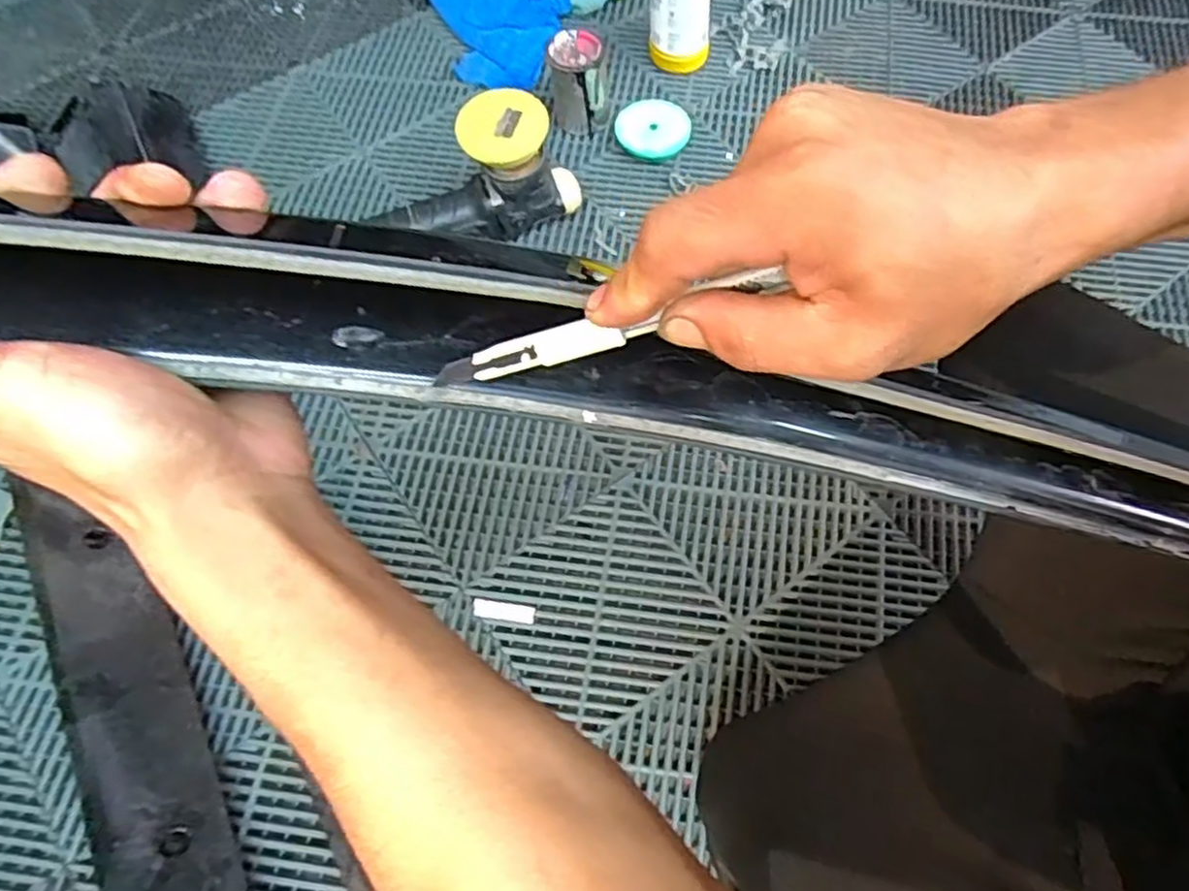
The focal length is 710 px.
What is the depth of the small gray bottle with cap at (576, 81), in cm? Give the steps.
Opposite edges: (574, 29), (579, 134)
Actual size ~ 13.8 cm
Apparent size = sqrt((579 - 574)**2 + (134 - 29)**2) = 105 px
Distance = focal length * actual size / apparent size = 710 * 13.8 / 105 = 93.3 cm
